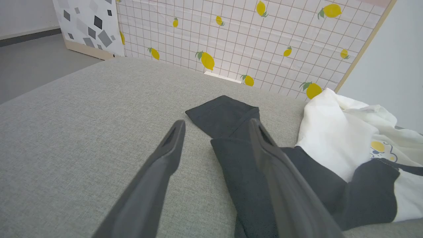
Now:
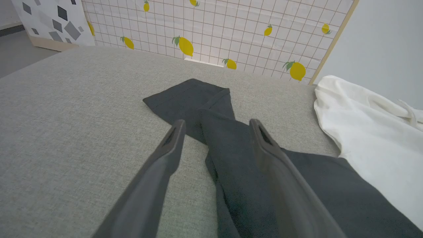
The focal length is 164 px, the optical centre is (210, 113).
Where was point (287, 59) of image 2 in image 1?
[304, 80]
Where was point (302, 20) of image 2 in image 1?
[321, 44]
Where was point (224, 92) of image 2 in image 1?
[254, 110]
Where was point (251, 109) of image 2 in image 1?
[277, 127]
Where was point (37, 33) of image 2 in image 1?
[72, 37]
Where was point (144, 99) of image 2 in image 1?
[186, 111]
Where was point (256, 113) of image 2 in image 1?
[282, 132]
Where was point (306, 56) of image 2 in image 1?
[324, 78]
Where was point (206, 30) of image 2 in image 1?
[228, 48]
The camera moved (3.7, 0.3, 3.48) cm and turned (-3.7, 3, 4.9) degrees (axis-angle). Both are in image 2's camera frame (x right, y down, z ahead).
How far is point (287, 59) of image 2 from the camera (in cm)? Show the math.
Same point in image 1: (304, 80)
Lens distortion: small
Without the rotation = (304, 80) rotated by (3.7, -3, -4.9) degrees = (291, 62)
Parallax in x = 291 - 287 = 4 px, too small to triangulate
Depth by eye: about 76.0 cm
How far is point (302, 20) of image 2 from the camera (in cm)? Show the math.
Same point in image 1: (321, 44)
Lens distortion: small
Without the rotation = (321, 44) rotated by (3.7, -3, -4.9) degrees = (305, 25)
Parallax in y = 25 - 20 = 5 px, too small to triangulate
Depth by eye: about 65.2 cm
